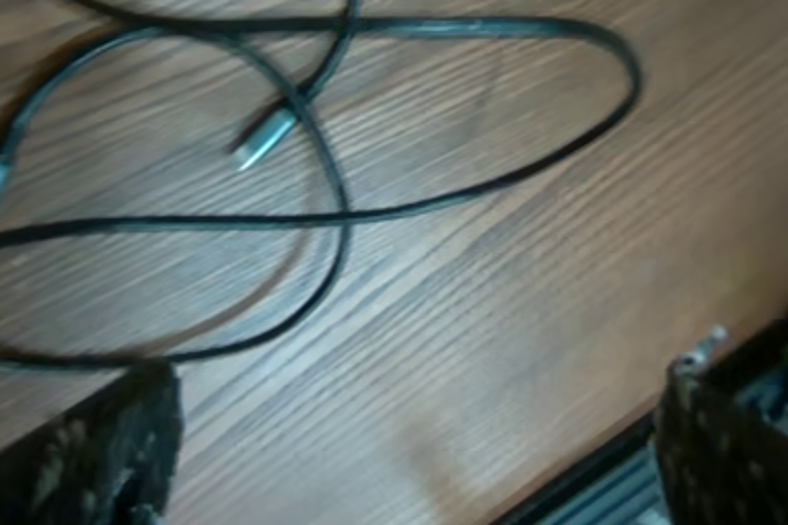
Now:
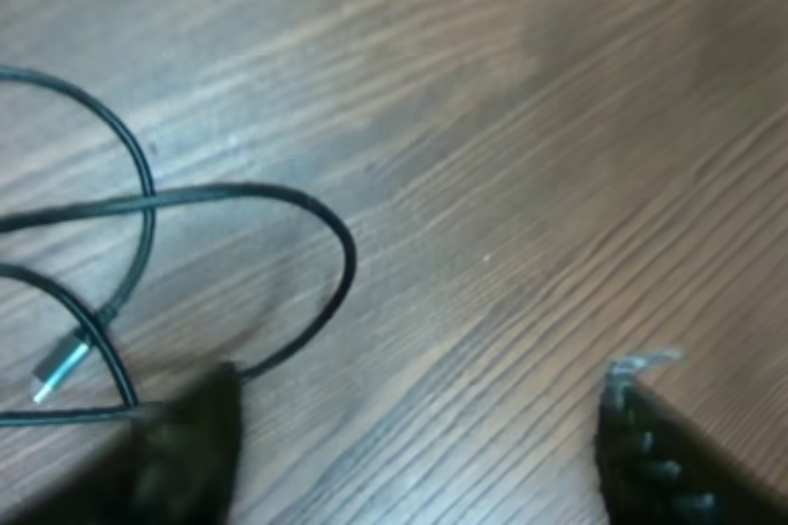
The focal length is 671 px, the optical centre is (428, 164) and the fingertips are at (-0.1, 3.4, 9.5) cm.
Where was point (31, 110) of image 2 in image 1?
out of view
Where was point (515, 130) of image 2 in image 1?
out of view
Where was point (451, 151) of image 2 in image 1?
out of view
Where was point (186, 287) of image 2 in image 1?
[374, 77]
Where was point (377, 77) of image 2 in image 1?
out of view
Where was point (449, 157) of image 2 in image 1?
out of view
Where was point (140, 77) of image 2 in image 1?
out of view
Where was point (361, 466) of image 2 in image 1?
[502, 240]
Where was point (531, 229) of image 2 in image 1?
[690, 43]
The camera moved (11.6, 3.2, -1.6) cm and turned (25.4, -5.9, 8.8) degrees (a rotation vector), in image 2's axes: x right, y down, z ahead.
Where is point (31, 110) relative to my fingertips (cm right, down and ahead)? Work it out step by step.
Match in image 1: out of view, so can't triangulate
Depth ≈ 27.5 cm
Right of the camera = (x - centre x) × depth / focal length = (31 - 428) × 27.5 / 671 = -16.3 cm
Down from the camera = (y - centre y) × depth / focal length = (110 - 164) × 27.5 / 671 = -2.2 cm
From the fingertips = (right, down, depth) - fingertips = (-16.3, -2.2, 27.5) - (-0.1, 3.4, 9.5) = (-16.2, -5.6, 18.0) cm
If I closed now, would that point be between the fingertips? no
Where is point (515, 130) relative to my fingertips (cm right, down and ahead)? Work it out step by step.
Match in image 1: out of view, so can't triangulate
Depth ≈ 34.6 cm
Right of the camera = (x - centre x) × depth / focal length = (515 - 428) × 34.6 / 671 = 4.5 cm
Down from the camera = (y - centre y) × depth / focal length = (130 - 164) × 34.6 / 671 = -1.8 cm
From the fingertips = (right, down, depth) - fingertips = (4.5, -1.8, 34.6) - (-0.1, 3.4, 9.5) = (4.6, -5.2, 25.1) cm
If I closed now, would that point be between the fingertips? no
